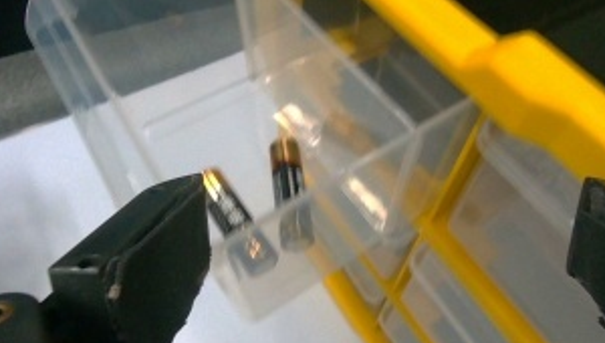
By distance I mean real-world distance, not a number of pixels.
distance from the spot at pixel (299, 321) to the spot at pixel (511, 212) is roughly 27.2 cm
From where the picture was taken, the spot at pixel (452, 164) is about 16.0 cm away.
Of the spot at pixel (351, 206) and the spot at pixel (448, 275), the one sitting further away is the spot at pixel (448, 275).
The camera is separated from the spot at pixel (442, 291) by 19.6 cm.
From the look of it, the spot at pixel (299, 321) is 38.2 cm from the camera.
Of the spot at pixel (511, 212) and the spot at pixel (130, 43), the one farther from the camera is the spot at pixel (130, 43).
From the spot at pixel (351, 206) to the spot at pixel (130, 43) it is 11.6 cm.
